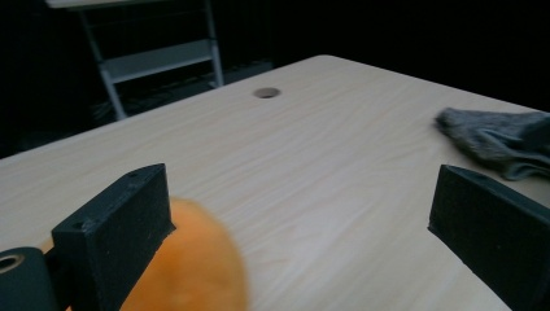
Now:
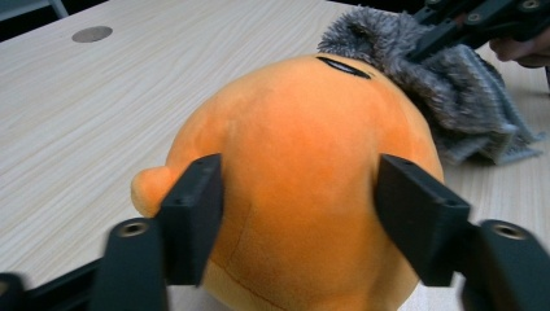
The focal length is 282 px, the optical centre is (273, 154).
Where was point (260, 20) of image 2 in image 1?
[397, 98]
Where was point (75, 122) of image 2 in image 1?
[259, 153]
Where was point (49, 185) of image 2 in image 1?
[245, 191]
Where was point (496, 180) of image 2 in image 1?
out of view
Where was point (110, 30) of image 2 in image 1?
[279, 91]
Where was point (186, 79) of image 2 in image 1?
[336, 137]
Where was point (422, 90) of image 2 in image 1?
moved
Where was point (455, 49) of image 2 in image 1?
moved
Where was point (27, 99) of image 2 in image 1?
[228, 131]
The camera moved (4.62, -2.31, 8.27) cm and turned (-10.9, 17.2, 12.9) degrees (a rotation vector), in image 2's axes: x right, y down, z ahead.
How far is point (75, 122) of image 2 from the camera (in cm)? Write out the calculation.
Same point in image 1: (259, 153)
Lens distortion: small
Without the rotation = (259, 153) rotated by (10.9, -17.2, -12.9) degrees = (163, 110)
Shift in x = 163 − 75 = 88 px
Pixels from centre = 163 − 273 = -110 px
Depth = (focal length × move right − pixels from centre × move ahead) ÷ shift = (282 × 4.62 − (-110) × 8.27) ÷ 88 = (1302.84 − (-909.7)) ÷ 88 = 2212.54 ÷ 88 = 25.1 cm
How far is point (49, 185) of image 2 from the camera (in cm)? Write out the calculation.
Same point in image 1: (245, 191)
Lens distortion: small
Without the rotation = (245, 191) rotated by (10.9, -17.2, -12.9) degrees = (159, 154)
Shift in x = 159 − 49 = 110 px
Pixels from centre = 159 − 273 = -114 px
Depth = (focal length × move right − pixels from centre × move ahead) ÷ shift = (282 × 4.62 − (-114) × 8.27) ÷ 110 = (1302.84 − (-942.78)) ÷ 110 = 2245.62 ÷ 110 = 20.4 cm
